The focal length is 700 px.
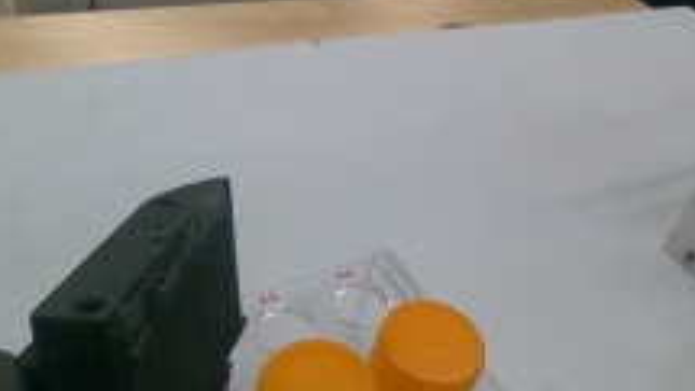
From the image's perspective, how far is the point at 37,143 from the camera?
0.349m

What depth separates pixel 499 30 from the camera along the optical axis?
534 millimetres

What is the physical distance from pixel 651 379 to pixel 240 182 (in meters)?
0.210

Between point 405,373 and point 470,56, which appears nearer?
point 405,373

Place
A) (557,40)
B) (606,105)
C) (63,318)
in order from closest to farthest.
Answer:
1. (63,318)
2. (606,105)
3. (557,40)

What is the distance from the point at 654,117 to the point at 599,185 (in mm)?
107

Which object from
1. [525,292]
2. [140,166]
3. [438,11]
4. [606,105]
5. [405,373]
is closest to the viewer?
[405,373]

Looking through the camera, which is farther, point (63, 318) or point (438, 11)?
point (438, 11)

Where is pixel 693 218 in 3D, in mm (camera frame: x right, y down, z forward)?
(174, 11, 339)

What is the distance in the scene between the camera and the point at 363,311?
0.665 feet

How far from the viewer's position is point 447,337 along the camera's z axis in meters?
0.131

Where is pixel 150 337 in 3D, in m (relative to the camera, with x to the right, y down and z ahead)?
(-0.020, 0.014, 0.072)

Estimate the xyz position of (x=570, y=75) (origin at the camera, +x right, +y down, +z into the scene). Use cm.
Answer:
(16.1, -8.6, 49.4)

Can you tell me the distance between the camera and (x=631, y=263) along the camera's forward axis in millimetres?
345

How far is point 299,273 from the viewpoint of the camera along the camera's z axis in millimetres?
308

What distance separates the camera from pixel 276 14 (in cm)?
53.7

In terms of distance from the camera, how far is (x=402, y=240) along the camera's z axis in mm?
334

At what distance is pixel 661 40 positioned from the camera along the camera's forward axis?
1.879 feet

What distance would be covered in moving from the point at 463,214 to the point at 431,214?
1.8 centimetres

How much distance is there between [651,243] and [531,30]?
0.792 ft

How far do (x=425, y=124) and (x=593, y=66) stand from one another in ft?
0.575

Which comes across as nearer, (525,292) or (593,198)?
(525,292)
